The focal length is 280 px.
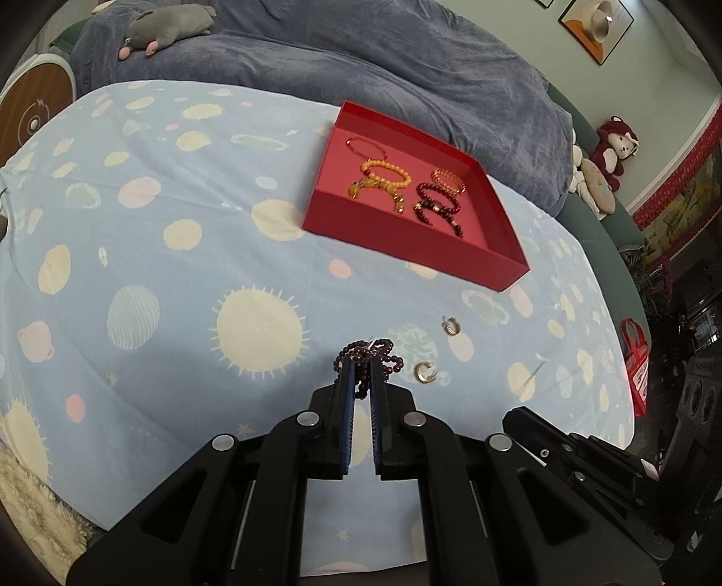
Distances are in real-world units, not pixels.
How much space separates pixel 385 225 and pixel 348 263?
0.046m

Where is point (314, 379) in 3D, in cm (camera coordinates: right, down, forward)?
(-3.1, 5.7, 17.6)

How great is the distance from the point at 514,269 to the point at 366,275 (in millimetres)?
162

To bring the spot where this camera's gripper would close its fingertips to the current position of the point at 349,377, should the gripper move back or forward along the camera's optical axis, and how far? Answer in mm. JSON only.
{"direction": "back", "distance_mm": 26}

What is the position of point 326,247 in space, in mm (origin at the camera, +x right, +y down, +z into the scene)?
(-30, -39, 237)

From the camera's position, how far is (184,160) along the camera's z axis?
8.90 inches

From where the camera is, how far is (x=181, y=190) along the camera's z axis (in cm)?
20.7

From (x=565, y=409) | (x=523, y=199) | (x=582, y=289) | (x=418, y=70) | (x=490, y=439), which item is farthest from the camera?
(x=418, y=70)

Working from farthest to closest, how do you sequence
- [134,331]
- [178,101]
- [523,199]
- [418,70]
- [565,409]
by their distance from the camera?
[418,70]
[523,199]
[178,101]
[565,409]
[134,331]

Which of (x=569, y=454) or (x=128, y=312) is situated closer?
(x=569, y=454)

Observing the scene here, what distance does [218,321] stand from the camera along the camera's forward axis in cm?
16.9

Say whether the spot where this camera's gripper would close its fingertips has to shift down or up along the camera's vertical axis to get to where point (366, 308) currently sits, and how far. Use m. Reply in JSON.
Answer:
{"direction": "up", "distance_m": 0.023}

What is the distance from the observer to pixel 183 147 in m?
0.235

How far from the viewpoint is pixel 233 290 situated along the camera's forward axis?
18.5 cm

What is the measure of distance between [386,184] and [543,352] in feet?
0.936

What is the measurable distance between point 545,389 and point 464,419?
13.8 centimetres

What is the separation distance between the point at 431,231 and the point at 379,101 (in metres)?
0.746

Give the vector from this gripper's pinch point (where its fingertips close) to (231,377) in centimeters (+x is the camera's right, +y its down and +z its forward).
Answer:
(-8.1, 1.8, 2.4)

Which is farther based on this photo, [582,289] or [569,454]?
[582,289]

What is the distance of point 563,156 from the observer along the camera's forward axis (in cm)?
102.4

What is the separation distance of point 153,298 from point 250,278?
76 millimetres

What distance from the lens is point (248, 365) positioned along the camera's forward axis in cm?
16.3

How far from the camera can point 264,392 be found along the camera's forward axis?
159 millimetres

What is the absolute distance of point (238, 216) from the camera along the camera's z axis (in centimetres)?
21.8

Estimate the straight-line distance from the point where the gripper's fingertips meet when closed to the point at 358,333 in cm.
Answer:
7.7

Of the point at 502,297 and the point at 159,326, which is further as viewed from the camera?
the point at 502,297

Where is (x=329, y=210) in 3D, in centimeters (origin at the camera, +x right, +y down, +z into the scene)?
(-2.6, -6.7, 21.6)
